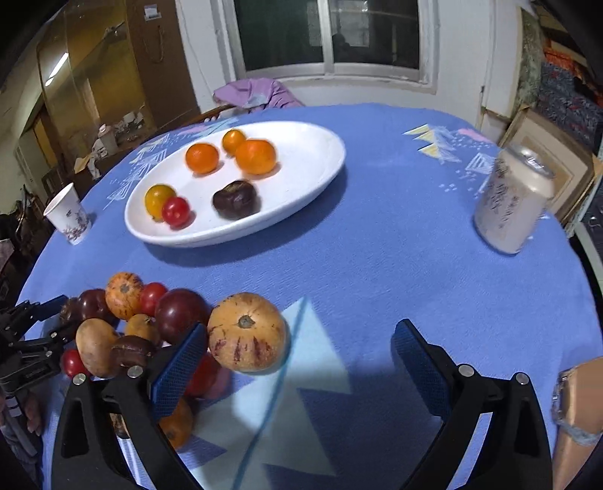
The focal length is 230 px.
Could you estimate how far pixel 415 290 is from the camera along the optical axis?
150mm

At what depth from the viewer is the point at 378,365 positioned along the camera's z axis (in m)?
0.121

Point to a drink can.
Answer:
(513, 204)

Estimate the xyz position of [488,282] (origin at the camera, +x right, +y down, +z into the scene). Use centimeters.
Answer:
(15.0, 2.1, 14.3)

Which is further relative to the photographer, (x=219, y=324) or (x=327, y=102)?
(x=327, y=102)

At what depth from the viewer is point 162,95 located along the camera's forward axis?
2.691ft

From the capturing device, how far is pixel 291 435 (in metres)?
0.100

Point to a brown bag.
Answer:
(580, 396)

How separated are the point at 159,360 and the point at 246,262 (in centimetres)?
11.5

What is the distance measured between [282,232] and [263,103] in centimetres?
91.6

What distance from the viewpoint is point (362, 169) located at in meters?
0.252

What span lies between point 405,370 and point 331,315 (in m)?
0.060

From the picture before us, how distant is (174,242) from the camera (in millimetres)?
153

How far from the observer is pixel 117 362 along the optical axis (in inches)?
3.92

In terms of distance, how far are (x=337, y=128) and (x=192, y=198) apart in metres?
0.253

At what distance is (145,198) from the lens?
0.202 m

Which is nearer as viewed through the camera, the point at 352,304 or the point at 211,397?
the point at 211,397

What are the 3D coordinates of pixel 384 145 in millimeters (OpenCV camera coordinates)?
(117, -160, 291)

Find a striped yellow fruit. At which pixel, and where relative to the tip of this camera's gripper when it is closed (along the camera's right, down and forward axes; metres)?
(247, 332), offset (-0.029, 0.002, -0.017)

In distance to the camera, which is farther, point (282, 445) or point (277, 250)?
point (277, 250)
